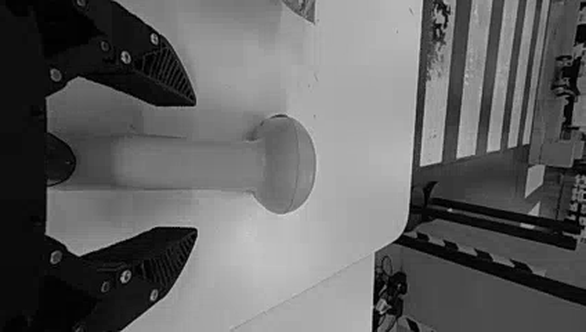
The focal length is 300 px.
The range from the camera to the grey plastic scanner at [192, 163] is 16cm.
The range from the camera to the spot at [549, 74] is 504cm.
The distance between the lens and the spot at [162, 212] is 20cm.
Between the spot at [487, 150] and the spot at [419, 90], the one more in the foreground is the spot at [419, 90].
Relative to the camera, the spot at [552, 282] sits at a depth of 97cm.
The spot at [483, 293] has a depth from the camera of 179cm.
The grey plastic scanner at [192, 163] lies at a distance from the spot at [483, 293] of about 216cm.
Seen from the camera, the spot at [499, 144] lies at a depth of 365cm.
